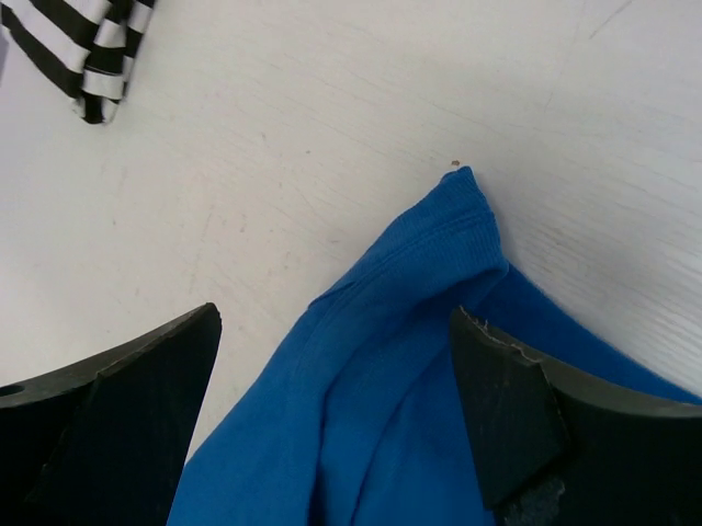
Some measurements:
Checking the surface at column 448, row 480 against the surface at column 652, row 41, the farther from the camera turns out to be the surface at column 448, row 480.
Checking the surface at column 31, row 363 against the surface at column 538, row 343, the farther from the camera turns out to be the surface at column 31, row 363.
Checking the surface at column 92, row 299 against the surface at column 371, row 283, the farther from the camera turns out to be the surface at column 92, row 299.
The actual distance between the surface at column 652, row 41 and the surface at column 31, row 363 is close to 53.2 centimeters.
Looking through the camera, the surface at column 488, row 30 is about 19.1 centimeters away.
distance from the surface at column 371, row 283 to the surface at column 448, row 480 is roughly 10.0 centimeters
Measured in 3D, the distance from the surface at column 538, row 343 to the surface at column 92, row 299 is 34.8 centimeters.
